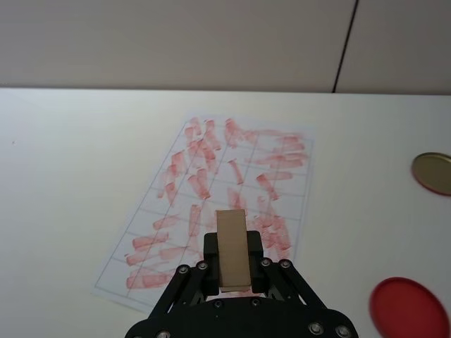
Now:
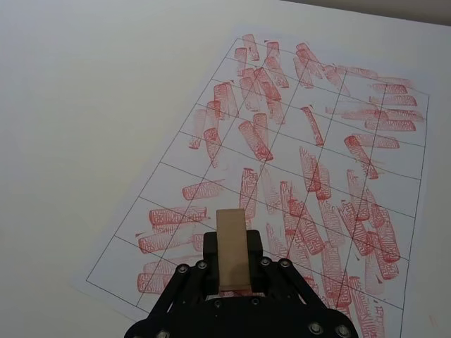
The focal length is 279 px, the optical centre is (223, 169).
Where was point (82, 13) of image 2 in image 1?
[83, 119]
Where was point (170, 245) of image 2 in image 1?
[146, 258]
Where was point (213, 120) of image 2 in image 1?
[171, 177]
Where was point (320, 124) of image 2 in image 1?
[240, 170]
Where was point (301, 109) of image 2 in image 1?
[229, 162]
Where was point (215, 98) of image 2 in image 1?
[173, 163]
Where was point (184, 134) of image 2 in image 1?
[154, 189]
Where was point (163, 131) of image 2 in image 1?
[140, 189]
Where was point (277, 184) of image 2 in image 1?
[213, 212]
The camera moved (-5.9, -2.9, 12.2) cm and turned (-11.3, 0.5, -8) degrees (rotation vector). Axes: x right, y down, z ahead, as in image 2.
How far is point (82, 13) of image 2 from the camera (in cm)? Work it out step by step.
Match in image 1: (83, 119)
Lens distortion: small
Corrected for the turn = (83, 119) rotated by (11.3, -0.5, 8) degrees = (84, 38)
Shift in y = 38 - 13 = 25 px
Pixels from centre = 38 - 169 = -131 px
Depth = (focal length * move down - pixels from centre * move ahead) / shift = (279 * (-2.9) - (-131) * 12.2) / 25 = (-809.1 - (-1598.2)) / 25 = 789.1 / 25 = 31.6 cm
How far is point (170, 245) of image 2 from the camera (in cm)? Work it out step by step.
Match in image 1: (146, 258)
Lens distortion: small
Corrected for the turn = (146, 258) rotated by (11.3, -0.5, 8) degrees = (139, 189)
Shift in y = 189 - 245 = -56 px
Pixels from centre = 189 - 169 = 20 px
Depth = (focal length * move down - pixels from centre * move ahead) / shift = (279 * (-2.9) - 20 * 12.2) / (-56) = (-809.1 - 244) / (-56) = -1053.1 / (-56) = 18.8 cm
